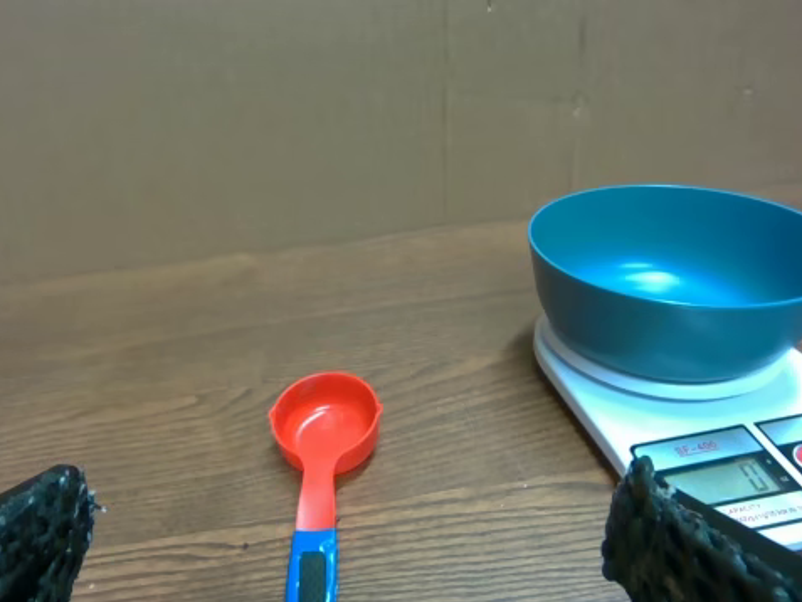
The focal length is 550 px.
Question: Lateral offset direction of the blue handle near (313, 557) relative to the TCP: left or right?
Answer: Left, that's it.

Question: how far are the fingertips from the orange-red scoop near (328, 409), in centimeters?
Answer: Distance is 25.4 cm.

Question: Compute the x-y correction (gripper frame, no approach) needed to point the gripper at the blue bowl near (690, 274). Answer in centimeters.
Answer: To center the blue bowl near (690, 274) on the tool axis, the gripper moves 23.5 cm right and 7.8 cm down.

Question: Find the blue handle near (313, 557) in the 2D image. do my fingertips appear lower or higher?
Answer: In the 2D image, the fingertips appear higher than the blue handle near (313, 557).

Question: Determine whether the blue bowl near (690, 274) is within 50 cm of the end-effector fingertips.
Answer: Yes.

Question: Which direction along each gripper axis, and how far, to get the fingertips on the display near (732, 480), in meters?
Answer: In the end effector's own frame, reaching the display near (732, 480) takes a move of 0.187 m right, 0.125 m down and 0.133 m forward.

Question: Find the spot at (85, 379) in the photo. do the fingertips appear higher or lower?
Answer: The fingertips are lower in the photo.

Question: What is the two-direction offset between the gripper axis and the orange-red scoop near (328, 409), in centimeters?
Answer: It's 1.9 cm left and 14.0 cm down in the gripper's frame.

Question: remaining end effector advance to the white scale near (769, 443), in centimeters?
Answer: 15.4 cm or so.

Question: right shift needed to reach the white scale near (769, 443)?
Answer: Yes.

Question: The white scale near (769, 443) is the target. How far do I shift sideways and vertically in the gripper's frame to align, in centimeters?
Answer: Aligning the claw with the white scale near (769, 443) in the gripper's own frame takes 21.7 cm right and 11.9 cm down.

